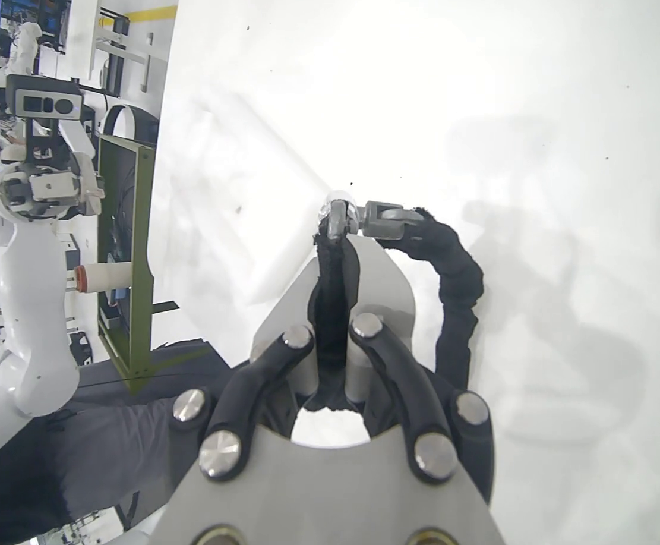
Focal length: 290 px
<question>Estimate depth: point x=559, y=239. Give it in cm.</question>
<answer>Roughly 18.7 centimeters.</answer>
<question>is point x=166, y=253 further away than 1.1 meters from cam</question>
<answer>no</answer>
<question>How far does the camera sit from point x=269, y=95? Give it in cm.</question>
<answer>33.8 centimeters, roughly.</answer>
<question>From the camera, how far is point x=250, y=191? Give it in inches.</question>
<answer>Close to 14.4 inches.</answer>
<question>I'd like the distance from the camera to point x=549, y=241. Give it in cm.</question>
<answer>Somewhere near 19.1 centimeters.</answer>
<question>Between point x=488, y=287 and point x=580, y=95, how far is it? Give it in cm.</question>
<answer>roughly 14.1 centimeters</answer>
